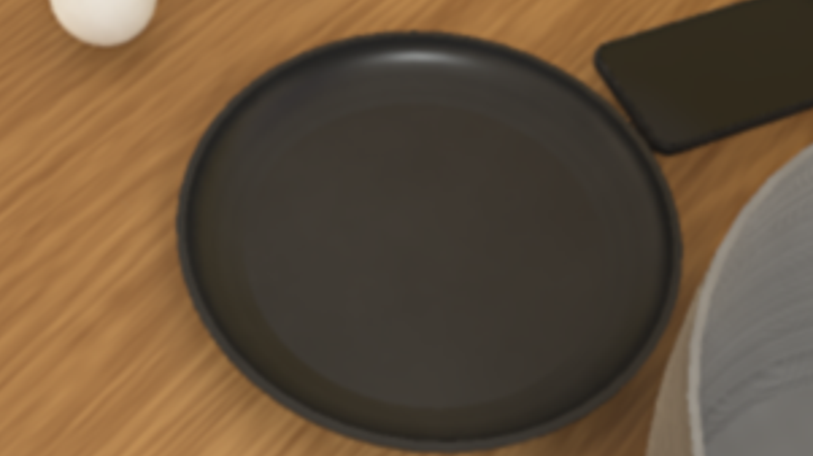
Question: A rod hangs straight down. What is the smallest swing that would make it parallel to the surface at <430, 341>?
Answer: 90°

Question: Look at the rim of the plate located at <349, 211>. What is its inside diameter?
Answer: 20.1 cm

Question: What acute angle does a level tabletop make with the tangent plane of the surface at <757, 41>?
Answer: 0°

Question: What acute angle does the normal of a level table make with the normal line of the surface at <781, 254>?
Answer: 81°

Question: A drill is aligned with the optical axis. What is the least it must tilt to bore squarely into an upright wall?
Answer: 55°

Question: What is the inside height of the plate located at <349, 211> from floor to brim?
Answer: 2.0 cm

